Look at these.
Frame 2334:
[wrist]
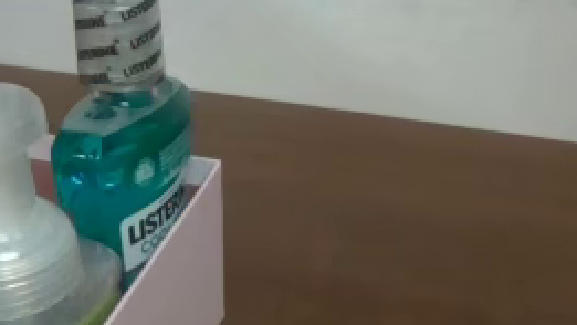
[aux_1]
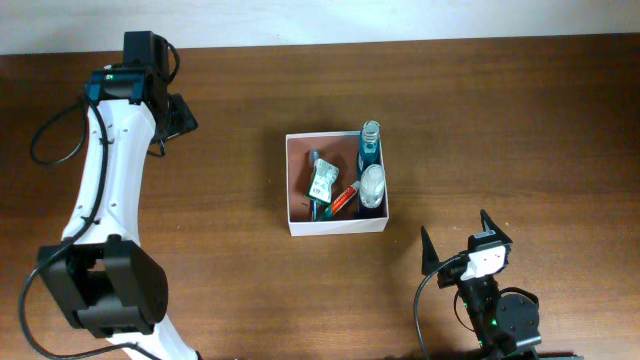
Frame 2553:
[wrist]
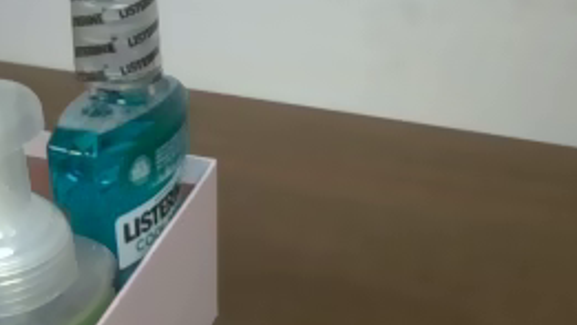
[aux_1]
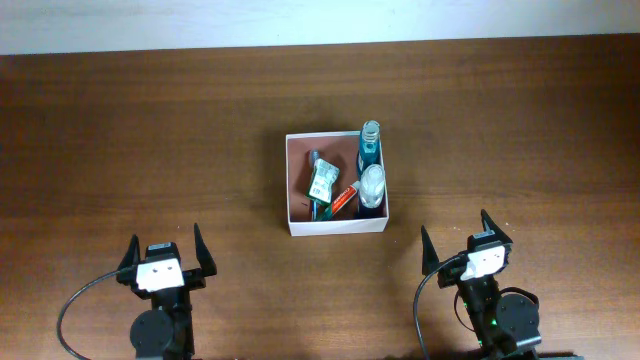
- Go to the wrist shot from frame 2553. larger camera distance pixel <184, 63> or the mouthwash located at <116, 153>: pixel <184, 63>
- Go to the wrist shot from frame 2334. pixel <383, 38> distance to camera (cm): 60.3
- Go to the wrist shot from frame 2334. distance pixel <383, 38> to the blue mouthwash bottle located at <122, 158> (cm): 37.5
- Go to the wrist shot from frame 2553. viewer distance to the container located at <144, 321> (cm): 26.6
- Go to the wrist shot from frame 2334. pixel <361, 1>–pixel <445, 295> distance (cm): 28.5
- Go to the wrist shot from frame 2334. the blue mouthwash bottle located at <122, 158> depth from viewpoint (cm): 27.2
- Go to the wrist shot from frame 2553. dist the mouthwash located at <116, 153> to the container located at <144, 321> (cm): 6.3
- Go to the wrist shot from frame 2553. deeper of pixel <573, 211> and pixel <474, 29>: pixel <474, 29>
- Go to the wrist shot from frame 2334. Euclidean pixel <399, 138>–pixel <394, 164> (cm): 4.8
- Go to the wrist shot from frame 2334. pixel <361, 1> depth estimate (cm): 59.4
